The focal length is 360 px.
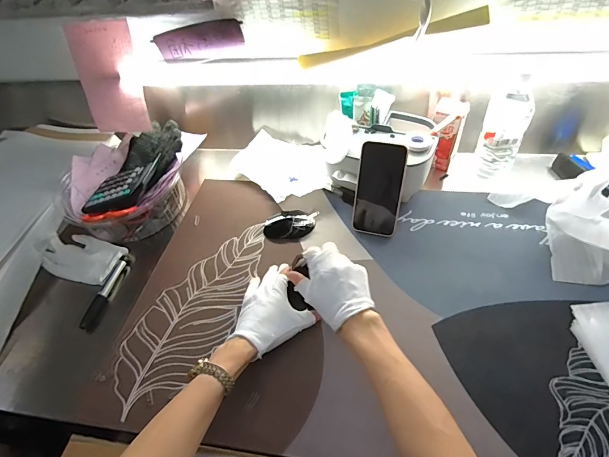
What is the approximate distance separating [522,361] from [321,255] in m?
0.30

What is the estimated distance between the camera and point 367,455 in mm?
438

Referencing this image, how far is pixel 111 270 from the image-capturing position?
636 mm

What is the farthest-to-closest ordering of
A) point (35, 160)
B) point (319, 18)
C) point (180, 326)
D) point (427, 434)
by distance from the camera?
point (35, 160) > point (319, 18) > point (180, 326) > point (427, 434)

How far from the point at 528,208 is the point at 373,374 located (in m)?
0.45

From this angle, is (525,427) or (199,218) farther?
(199,218)

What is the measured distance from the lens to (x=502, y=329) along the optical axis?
49.4 centimetres

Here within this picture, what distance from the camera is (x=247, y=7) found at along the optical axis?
633mm

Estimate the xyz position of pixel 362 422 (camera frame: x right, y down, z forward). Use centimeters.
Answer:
(7.4, 24.7, 45.4)

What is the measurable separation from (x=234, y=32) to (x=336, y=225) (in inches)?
15.87

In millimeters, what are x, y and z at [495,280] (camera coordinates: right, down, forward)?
(299, 81, 549)

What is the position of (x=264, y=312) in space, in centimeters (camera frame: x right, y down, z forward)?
(-5.5, 11.6, 49.5)

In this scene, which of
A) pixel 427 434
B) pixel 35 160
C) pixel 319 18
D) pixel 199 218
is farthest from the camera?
pixel 35 160

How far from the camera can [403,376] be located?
38.3cm

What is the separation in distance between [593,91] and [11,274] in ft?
3.54

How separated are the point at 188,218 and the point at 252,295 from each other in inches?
9.92

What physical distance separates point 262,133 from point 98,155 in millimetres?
337

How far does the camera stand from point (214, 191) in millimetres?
751

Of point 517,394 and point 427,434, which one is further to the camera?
point 517,394

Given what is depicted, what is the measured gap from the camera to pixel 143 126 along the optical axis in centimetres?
76.0

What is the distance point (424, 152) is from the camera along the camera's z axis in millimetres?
609

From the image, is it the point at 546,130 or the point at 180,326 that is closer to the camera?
the point at 180,326

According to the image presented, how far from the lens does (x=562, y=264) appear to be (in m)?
0.55
